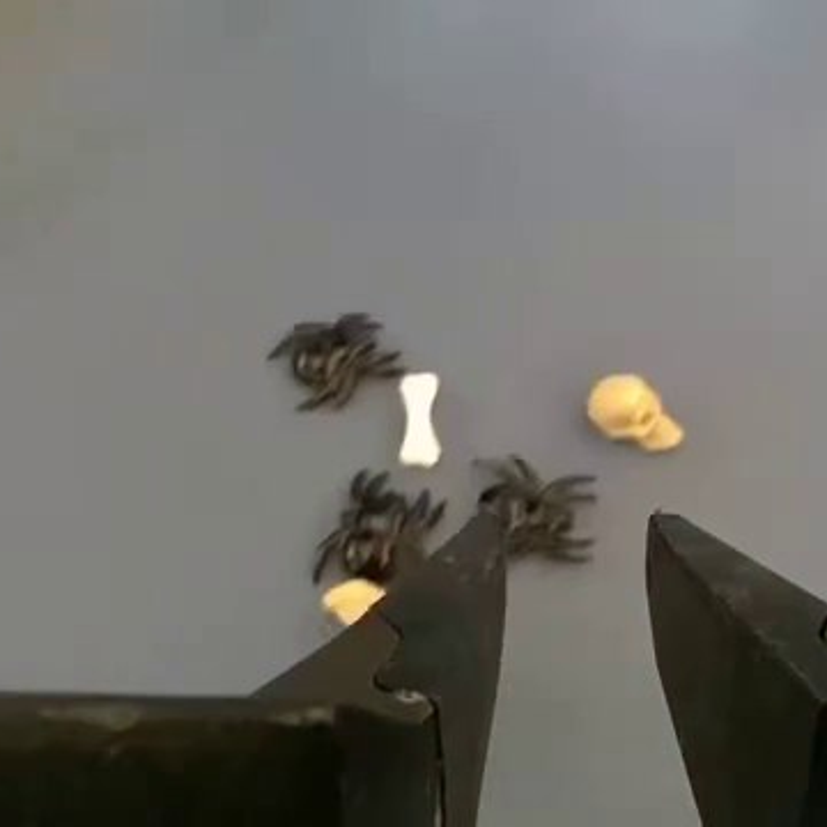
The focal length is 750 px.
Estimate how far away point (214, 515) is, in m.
0.17
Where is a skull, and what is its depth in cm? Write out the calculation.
Position in the image: (632, 414)
Edge pixels: (588, 395), (684, 427)
Size in pixels = √((684 − 588)² + (427 − 395)²) = 101 px
Physical size ≈ 2.7 cm
Depth = focal length × physical size ÷ size in pixels = 750 × 2.7 ÷ 101 = 20.0 cm
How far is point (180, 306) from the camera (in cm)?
19.6
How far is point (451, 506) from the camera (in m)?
0.18
